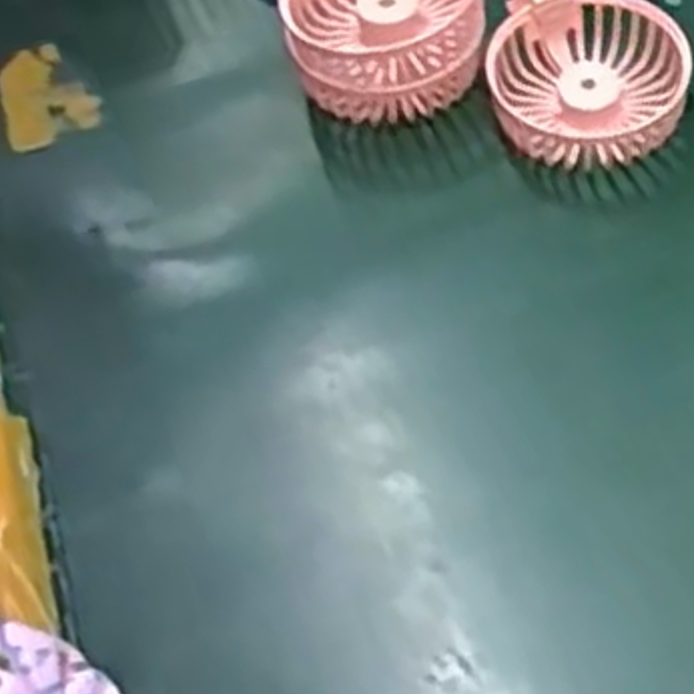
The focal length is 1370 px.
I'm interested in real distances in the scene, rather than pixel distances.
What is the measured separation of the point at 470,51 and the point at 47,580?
0.935 ft

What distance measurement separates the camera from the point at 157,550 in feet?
1.701

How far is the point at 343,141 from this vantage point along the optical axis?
24.75 inches

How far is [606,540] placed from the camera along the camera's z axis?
503mm

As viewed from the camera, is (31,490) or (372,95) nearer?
(31,490)

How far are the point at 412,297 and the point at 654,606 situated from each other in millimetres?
159

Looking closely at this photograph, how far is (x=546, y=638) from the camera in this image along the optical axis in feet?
1.605

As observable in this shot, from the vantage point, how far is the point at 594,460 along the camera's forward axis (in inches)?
20.44

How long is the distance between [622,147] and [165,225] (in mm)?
202

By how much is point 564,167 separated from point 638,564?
0.616ft

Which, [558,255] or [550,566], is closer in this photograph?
[550,566]

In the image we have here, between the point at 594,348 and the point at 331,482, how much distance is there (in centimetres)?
11.7

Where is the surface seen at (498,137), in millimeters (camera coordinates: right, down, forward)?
(70, -97, 628)

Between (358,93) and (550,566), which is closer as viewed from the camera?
(550,566)

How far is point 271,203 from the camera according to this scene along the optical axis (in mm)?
604

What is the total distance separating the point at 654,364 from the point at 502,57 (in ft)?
0.548

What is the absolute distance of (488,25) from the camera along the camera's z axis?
0.625 metres

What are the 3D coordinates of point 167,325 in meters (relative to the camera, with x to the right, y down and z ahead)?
(-0.073, -0.010, 0.584)

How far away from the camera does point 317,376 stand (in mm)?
553

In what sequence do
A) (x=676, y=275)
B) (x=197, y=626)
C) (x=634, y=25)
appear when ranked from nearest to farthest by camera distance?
(x=197, y=626) < (x=676, y=275) < (x=634, y=25)

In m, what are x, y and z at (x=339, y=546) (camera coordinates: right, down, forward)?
(-0.001, 0.071, 0.513)

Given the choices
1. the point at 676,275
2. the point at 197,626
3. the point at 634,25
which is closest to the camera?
the point at 197,626

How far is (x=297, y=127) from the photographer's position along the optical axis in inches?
23.96
